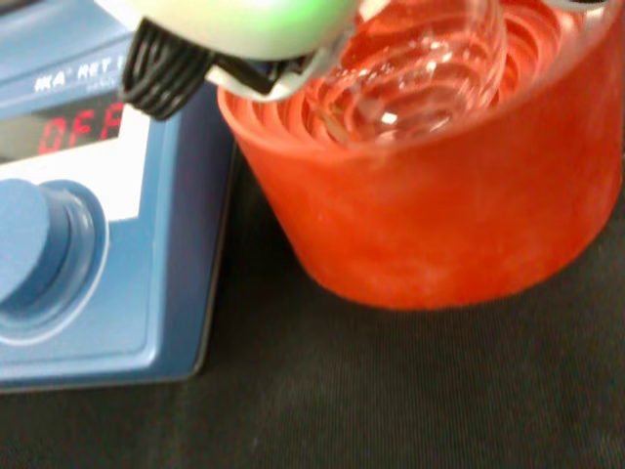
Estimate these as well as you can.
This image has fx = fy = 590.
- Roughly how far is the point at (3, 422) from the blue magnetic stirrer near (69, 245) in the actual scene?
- ~0.060 m
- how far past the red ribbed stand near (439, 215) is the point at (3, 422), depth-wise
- ~0.036 m
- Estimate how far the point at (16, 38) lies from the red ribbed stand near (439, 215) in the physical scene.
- ~0.149 m
